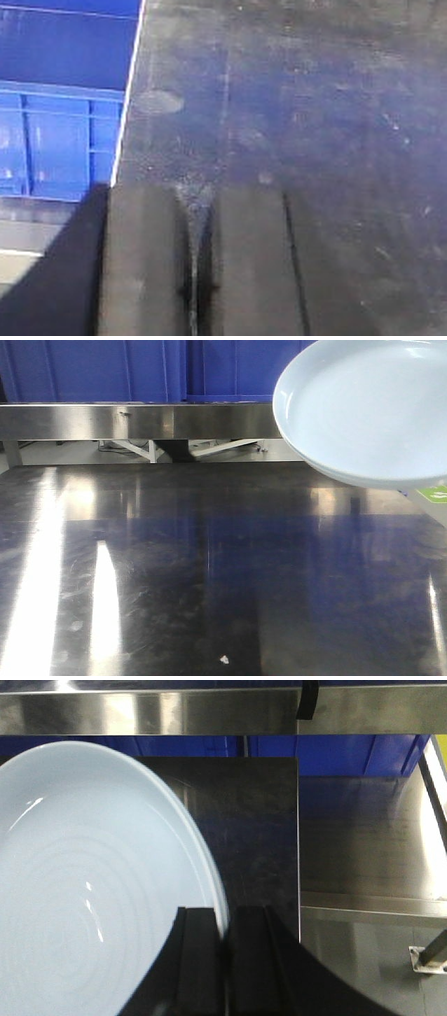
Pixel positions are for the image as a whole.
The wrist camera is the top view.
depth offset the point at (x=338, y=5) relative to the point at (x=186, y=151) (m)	0.087
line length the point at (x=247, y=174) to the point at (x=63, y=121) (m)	0.428
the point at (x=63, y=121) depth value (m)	0.784
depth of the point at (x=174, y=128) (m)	0.407
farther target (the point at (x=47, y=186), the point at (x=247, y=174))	point at (x=47, y=186)
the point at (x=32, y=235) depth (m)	0.847
